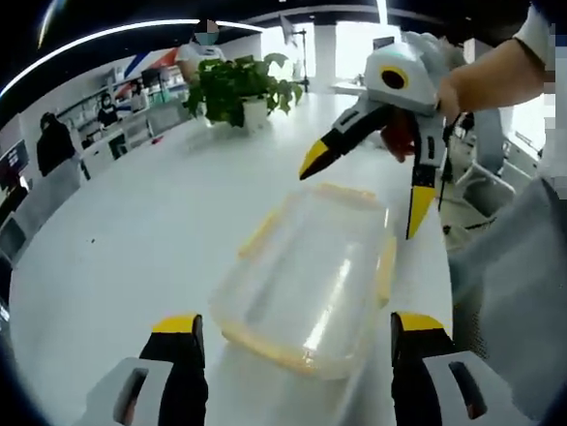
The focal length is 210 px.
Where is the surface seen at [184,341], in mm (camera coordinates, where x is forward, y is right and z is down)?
(69, -45, 55)

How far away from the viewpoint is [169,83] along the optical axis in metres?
3.88

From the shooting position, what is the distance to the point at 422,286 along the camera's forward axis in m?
0.19

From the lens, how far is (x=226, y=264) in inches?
9.36

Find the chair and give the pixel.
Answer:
[524,278]

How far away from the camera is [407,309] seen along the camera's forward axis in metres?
0.17

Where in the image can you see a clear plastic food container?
(307, 278)

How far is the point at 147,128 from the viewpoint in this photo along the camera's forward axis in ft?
7.04

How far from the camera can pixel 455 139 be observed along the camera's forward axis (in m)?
2.71

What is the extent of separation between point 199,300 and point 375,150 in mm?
510

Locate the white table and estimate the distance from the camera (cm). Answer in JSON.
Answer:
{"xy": [128, 239], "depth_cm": 28.4}

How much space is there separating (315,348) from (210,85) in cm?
65.0

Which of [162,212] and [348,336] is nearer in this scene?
[348,336]

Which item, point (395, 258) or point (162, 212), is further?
point (162, 212)

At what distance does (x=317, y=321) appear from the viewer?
0.573 ft

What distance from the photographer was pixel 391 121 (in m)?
0.19

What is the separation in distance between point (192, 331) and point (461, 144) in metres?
4.32

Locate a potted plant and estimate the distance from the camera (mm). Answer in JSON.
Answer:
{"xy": [239, 89], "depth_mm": 518}

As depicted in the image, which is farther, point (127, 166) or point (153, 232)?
point (127, 166)

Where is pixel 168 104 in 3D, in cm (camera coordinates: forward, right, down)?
(225.9, -163.0, -152.7)

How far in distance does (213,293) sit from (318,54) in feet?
18.74
